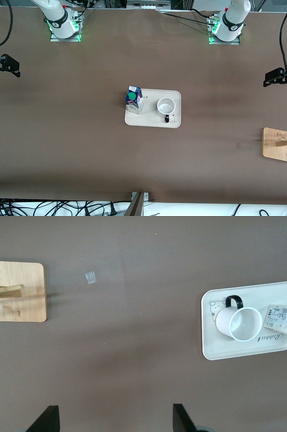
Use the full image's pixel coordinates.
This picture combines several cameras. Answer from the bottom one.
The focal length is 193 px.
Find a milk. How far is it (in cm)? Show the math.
Position in the image: (275, 318)
Edge pixels: (275, 305), (275, 330)
Size in pixels = 330 - 305 = 25 px
Physical size ~ 8.0 cm
Depth = focal length * physical size / size in pixels = 193 * 8.0 / 25 = 61.8 cm
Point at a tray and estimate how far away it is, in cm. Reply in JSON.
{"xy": [217, 348], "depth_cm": 61.4}
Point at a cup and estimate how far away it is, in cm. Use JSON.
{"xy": [239, 321], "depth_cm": 59.7}
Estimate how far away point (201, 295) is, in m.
0.58
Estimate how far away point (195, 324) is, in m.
0.59
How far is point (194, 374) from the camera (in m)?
0.63
